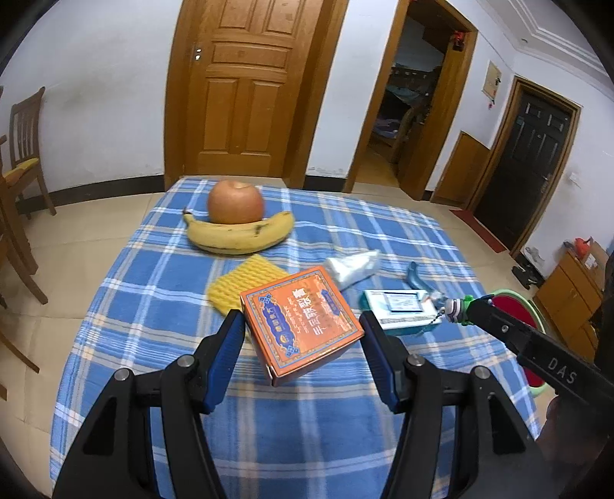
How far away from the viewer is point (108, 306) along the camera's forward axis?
17.1 centimetres

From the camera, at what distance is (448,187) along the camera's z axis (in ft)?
7.299

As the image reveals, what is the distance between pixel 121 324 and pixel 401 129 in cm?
364.4

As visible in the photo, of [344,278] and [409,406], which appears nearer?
[409,406]

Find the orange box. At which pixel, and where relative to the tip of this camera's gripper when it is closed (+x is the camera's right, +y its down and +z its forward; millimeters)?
(301,324), offset (-1, -3, -27)

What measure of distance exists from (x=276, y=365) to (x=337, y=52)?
165.2 centimetres

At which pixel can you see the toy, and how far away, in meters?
(456,307), 0.154 meters

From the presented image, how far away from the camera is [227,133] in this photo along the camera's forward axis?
1465 millimetres

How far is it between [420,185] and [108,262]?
2578 mm

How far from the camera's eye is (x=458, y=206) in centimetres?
248.0

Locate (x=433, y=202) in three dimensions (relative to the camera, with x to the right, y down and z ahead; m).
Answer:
(1.438, -0.580, 2.314)

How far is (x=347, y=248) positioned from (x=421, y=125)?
2.510m

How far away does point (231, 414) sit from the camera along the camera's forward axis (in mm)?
140

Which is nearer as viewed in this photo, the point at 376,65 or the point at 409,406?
the point at 409,406

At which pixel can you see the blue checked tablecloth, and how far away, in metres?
(153,291), 0.203 metres

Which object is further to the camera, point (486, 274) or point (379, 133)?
point (379, 133)

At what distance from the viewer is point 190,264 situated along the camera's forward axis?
0.242 metres

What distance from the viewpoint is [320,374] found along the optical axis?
181 mm

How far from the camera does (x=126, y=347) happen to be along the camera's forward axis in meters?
0.150

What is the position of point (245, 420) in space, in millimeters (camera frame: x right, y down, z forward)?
(-43, 123, 139)
